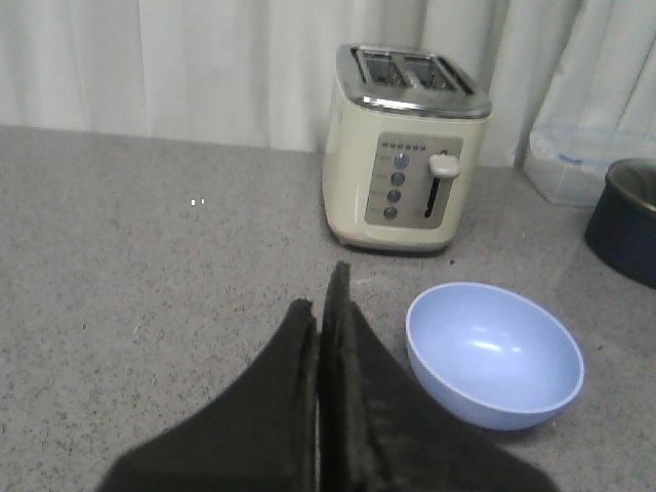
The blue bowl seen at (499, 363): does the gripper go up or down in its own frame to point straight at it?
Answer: For pointing at the blue bowl seen at (499, 363), the required vertical shift in the gripper's frame is down.
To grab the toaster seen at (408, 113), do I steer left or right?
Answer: Right, that's it.
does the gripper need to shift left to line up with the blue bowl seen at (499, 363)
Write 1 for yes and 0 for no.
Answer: 0
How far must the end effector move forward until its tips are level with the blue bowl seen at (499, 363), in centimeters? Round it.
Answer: The blue bowl seen at (499, 363) is 26 centimeters ahead.
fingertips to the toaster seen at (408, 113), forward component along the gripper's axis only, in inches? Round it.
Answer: Estimated 15 inches.
